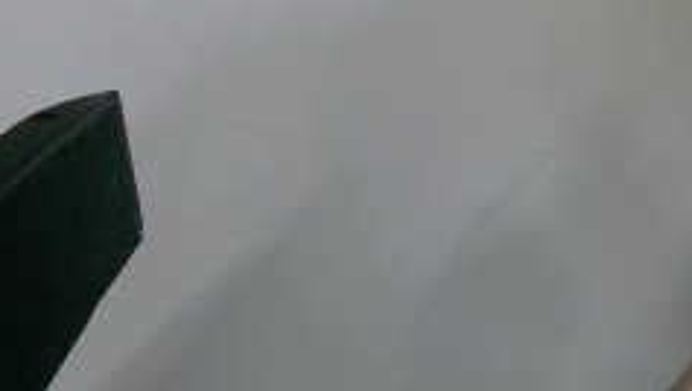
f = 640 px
pixel column 77, row 150 distance from viewpoint - 8.4 centimetres.
pixel column 608, row 48 camera depth - 14.2 centimetres.
pixel column 509, row 220 camera depth - 12.8 centimetres.
larger camera distance pixel column 486, row 249 or pixel column 535, row 1 - Pixel column 535, row 1.
pixel column 240, row 258 distance to camera - 13.0 centimetres.
camera-to-pixel column 185, row 351 distance - 12.4 centimetres.
